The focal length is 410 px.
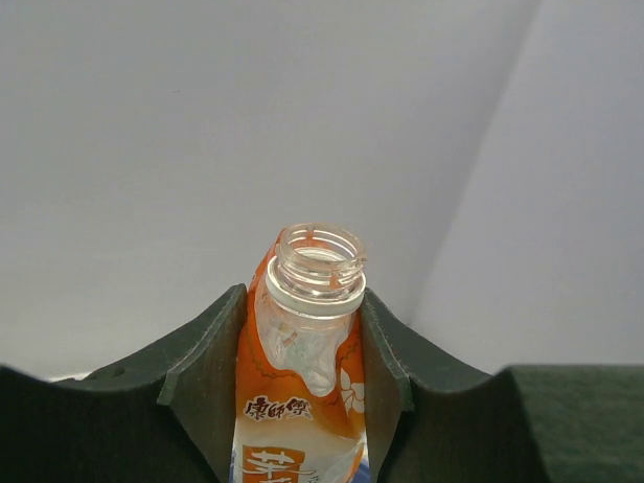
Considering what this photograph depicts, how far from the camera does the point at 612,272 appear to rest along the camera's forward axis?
67.0cm

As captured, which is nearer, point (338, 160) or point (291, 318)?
point (291, 318)

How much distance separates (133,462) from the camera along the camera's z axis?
2.40 inches

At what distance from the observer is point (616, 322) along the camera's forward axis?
66.6cm

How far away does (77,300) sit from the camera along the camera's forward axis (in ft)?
2.116

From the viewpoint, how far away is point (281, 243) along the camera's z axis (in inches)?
4.88

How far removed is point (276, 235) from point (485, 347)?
0.518 metres

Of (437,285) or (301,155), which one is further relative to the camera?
(437,285)

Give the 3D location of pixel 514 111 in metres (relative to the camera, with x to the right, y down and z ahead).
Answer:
(0.384, -0.259, 0.811)

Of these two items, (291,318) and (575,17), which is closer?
(291,318)

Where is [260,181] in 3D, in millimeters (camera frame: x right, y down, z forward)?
(-102, -100, 687)

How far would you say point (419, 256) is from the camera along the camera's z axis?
3.194 feet

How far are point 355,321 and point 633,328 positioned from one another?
2.357ft

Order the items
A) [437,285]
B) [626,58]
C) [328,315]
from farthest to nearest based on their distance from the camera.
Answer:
[437,285], [626,58], [328,315]

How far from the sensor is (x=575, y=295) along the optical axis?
28.38 inches

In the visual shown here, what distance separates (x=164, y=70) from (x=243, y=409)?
0.531 meters

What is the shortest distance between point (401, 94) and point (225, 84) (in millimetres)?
316

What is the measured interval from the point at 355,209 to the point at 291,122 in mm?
231

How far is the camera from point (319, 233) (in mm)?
131

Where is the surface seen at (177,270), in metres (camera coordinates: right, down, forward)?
(-0.248, 0.049, 0.699)

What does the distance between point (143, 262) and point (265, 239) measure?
8.21 inches

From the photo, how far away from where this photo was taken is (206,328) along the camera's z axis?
10.2cm

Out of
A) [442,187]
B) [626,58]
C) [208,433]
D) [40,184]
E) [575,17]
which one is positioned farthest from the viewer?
[442,187]
